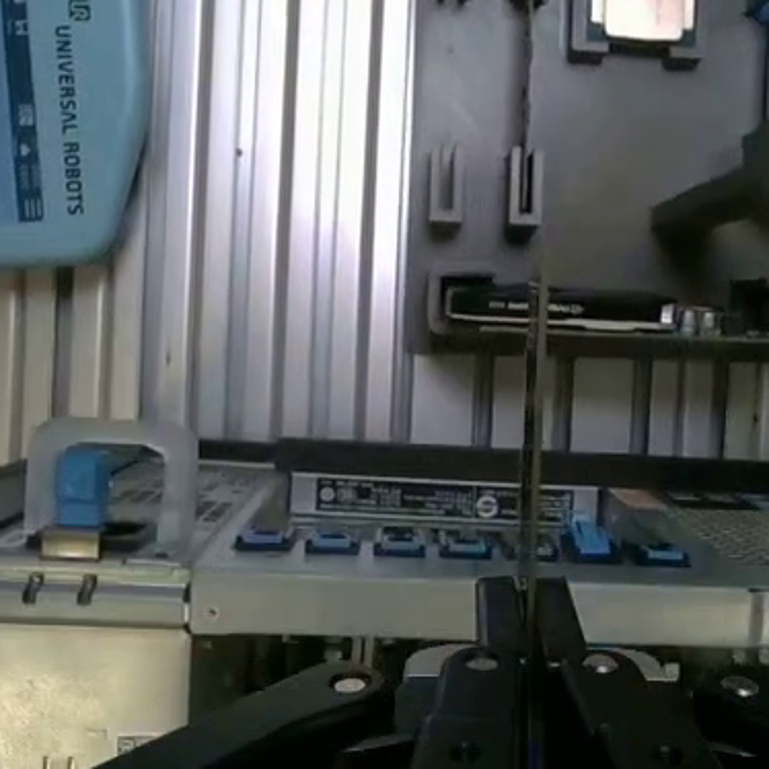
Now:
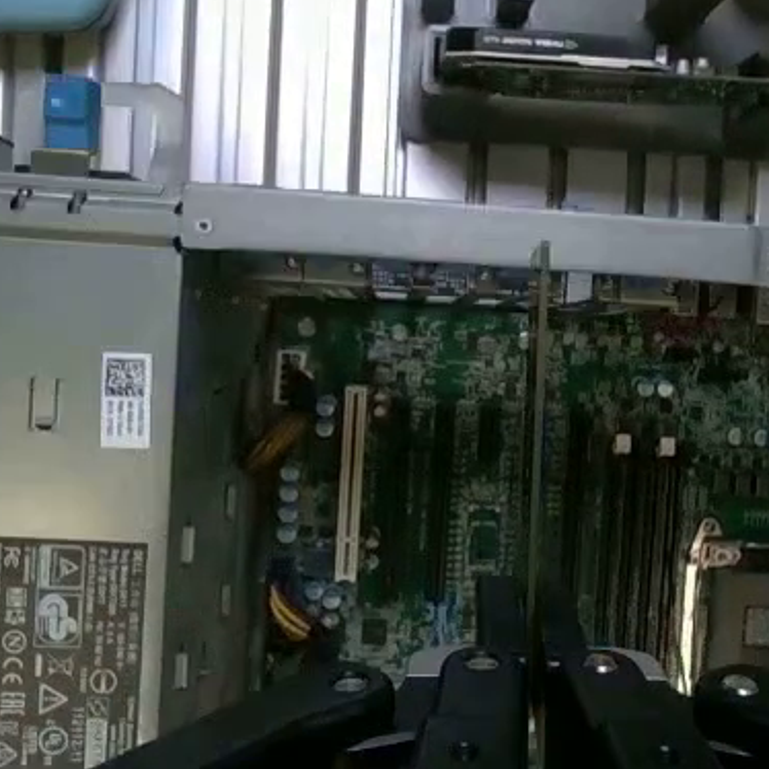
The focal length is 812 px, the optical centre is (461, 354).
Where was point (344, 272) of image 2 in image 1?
hidden
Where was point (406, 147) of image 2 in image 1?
[413, 357]
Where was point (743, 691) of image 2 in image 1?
on the gripper
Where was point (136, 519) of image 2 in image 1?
out of view
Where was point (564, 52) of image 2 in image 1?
[570, 316]
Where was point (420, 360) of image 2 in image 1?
hidden
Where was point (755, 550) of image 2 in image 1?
hidden
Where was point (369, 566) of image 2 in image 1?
out of view
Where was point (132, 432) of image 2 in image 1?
out of view
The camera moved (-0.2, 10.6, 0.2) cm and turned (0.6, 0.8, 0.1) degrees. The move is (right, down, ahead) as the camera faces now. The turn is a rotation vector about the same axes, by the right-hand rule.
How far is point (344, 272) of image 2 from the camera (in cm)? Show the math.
Same point in image 1: hidden, so can't triangulate
Depth by eye ≈ 25.8 cm
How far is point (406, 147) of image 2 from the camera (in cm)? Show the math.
Same point in image 1: (413, 357)
Lens distortion: small
With the camera's turn undone = (413, 357) rotated by (-0.6, -0.8, -0.1) degrees = (402, 366)
Parallax in y = 366 - 147 = 219 px
Pixels from centre = 366 - 354 = 12 px
Depth = (focal length × move down - pixels from centre × move ahead) / parallax = (812 × 10.6 - 12 × 0.2) / 219 = (8607.2 - 2.4) / 219 = 8604.8 / 219 = 39.3 cm
